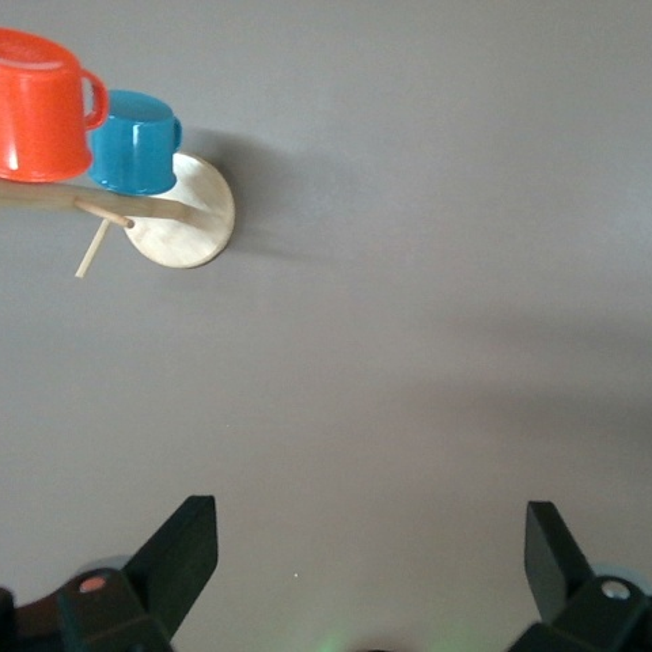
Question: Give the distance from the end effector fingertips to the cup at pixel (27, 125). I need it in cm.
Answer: 33.6 centimetres

